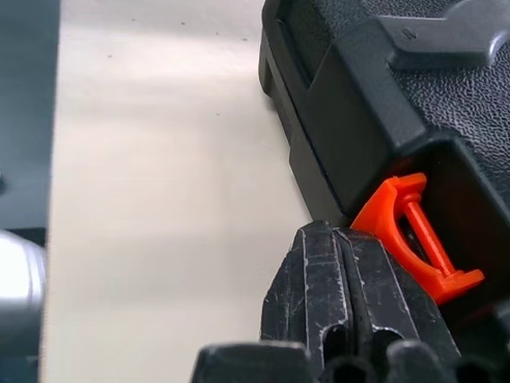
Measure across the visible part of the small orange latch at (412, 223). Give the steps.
Physical size ≈ 3.4 cm
Edges: (375, 190), (479, 283)
Size in pixels = sqrt((479 - 375)^2 + (283 - 190)^2) = 140 px
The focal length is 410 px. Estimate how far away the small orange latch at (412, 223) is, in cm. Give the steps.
Depth = focal length * physical size / size in pixels = 410 * 3.4 / 140 = 10.0 cm
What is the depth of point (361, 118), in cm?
11.2
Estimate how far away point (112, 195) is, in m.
0.15
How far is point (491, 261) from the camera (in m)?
0.09
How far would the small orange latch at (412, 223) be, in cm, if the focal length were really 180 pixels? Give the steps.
Depth = focal length * physical size / size in pixels = 180 * 3.4 / 140 = 4.4 cm
